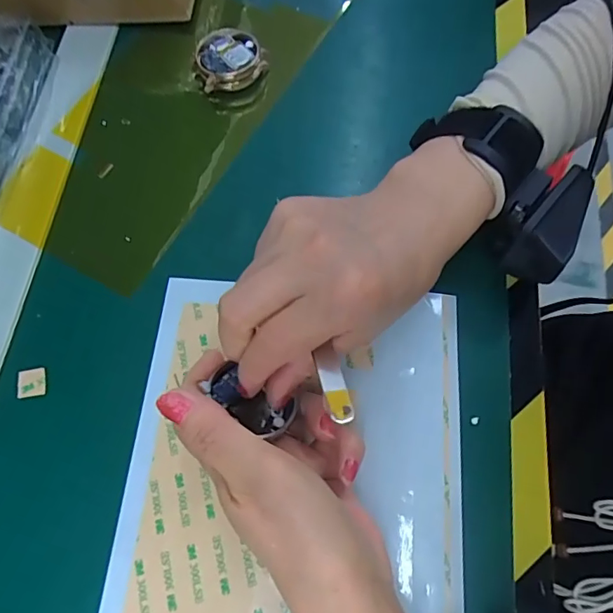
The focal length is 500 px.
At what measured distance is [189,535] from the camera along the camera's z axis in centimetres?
25.0

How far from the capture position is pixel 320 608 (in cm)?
17.7

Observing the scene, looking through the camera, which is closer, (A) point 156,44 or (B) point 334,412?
(B) point 334,412

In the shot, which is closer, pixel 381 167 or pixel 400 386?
pixel 400 386

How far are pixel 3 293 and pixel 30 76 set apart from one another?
159 mm

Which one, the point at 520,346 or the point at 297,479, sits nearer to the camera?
the point at 297,479

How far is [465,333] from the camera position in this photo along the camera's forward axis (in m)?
0.283

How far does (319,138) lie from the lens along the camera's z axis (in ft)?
1.092

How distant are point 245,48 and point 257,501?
0.300 meters

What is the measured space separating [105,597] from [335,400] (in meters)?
0.155

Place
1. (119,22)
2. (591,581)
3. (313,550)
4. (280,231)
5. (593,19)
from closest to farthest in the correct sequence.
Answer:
(313,550) → (280,231) → (593,19) → (591,581) → (119,22)

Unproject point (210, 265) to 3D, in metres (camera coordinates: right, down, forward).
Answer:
(-0.059, -0.025, 0.305)

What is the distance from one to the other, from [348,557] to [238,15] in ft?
1.266

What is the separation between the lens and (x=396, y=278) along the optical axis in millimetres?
204

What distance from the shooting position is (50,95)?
35.5 centimetres

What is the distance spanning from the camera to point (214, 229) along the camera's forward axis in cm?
31.5

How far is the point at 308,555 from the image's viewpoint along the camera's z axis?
0.178 meters

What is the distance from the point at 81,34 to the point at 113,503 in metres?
0.336

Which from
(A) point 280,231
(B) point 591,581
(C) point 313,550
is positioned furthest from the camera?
(B) point 591,581

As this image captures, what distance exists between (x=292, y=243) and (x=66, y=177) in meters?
0.206

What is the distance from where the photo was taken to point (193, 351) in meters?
0.285

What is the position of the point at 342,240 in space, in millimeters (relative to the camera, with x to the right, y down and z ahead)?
(15, -27, 207)

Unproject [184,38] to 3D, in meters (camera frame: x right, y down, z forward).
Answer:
(-0.094, -0.208, 0.390)
